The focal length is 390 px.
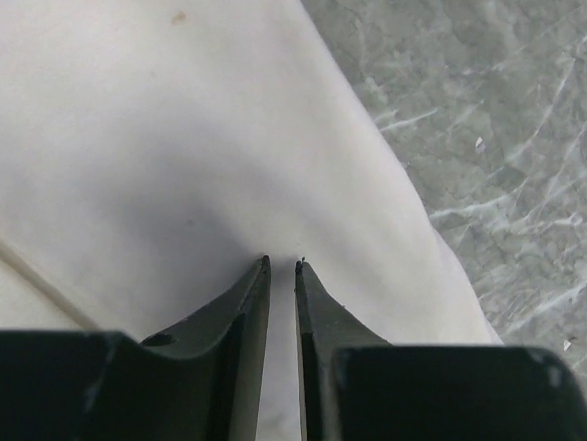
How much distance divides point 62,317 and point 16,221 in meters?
0.034

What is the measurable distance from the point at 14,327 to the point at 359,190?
0.131 metres

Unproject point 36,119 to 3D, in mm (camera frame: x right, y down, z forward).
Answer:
(-74, -29, 112)

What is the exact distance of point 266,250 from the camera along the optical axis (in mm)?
152

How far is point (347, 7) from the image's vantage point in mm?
143

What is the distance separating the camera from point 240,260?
149 mm

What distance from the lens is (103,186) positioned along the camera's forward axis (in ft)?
0.406

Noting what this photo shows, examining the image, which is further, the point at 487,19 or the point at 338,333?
the point at 487,19

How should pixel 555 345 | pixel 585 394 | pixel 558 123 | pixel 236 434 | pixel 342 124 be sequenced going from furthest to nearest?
pixel 585 394 > pixel 555 345 > pixel 558 123 > pixel 342 124 > pixel 236 434

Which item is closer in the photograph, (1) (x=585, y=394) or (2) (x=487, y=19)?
(2) (x=487, y=19)

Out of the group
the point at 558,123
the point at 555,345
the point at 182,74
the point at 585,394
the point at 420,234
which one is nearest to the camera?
the point at 182,74

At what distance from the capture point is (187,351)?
65 mm

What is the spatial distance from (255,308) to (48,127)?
0.262ft

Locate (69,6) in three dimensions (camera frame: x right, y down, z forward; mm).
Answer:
(-62, -60, 109)

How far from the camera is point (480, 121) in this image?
0.599 feet

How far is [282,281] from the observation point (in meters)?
0.159

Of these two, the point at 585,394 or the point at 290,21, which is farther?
the point at 585,394

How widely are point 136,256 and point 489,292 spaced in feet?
0.607

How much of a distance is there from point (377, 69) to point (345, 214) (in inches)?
2.31

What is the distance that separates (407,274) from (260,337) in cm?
9.1

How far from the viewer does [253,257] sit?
15.1 cm

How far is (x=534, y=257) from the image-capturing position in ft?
0.743

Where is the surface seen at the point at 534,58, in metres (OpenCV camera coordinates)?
(0.117, -0.078, 0.188)
